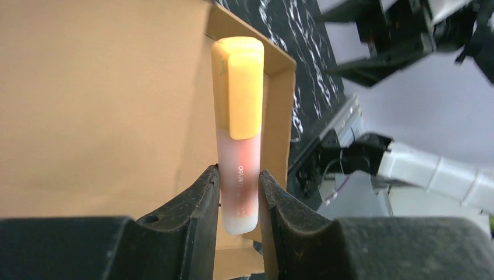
width of the orange marker = 2.2 cm.
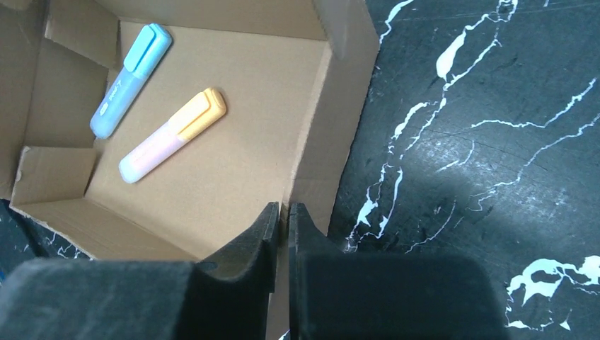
width of the pink highlighter at x=201, y=112 = 2.2 cm.
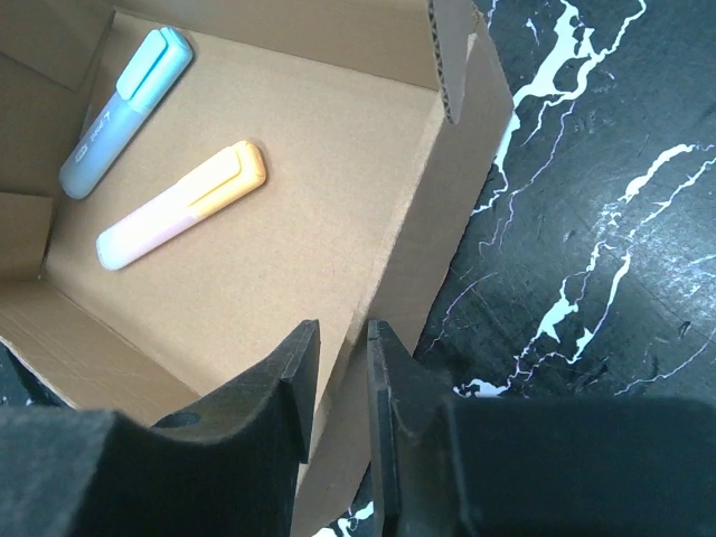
width of the pale blue highlighter = 2.3 cm.
